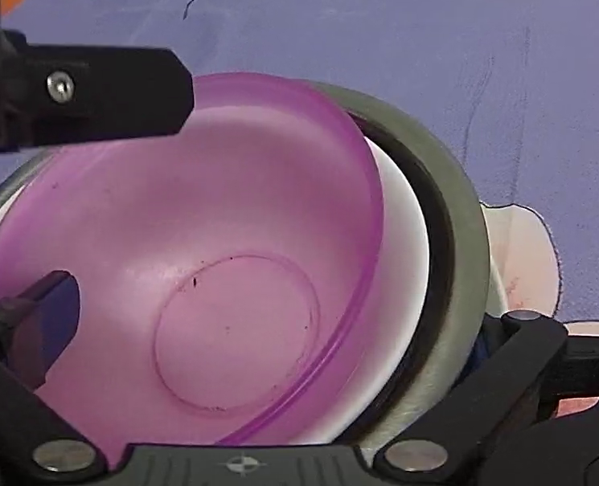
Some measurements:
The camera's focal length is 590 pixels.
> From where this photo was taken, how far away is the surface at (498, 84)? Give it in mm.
272
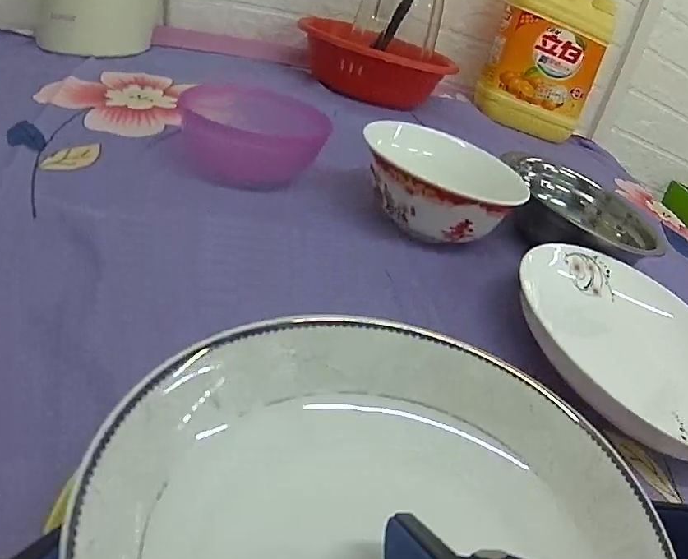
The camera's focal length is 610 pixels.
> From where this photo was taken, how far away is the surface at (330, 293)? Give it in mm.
312
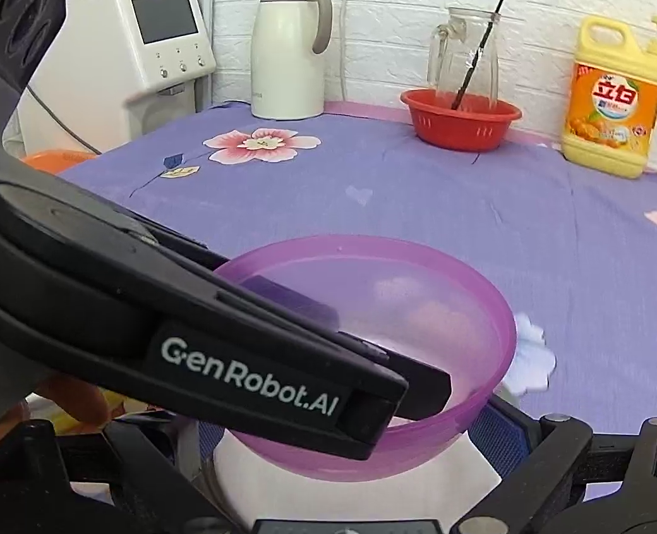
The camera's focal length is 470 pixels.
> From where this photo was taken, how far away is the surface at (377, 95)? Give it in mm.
832
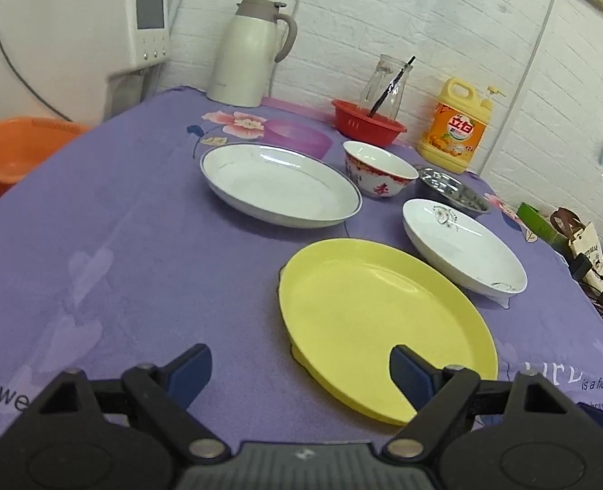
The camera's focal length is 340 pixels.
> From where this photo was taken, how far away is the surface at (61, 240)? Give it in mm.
218
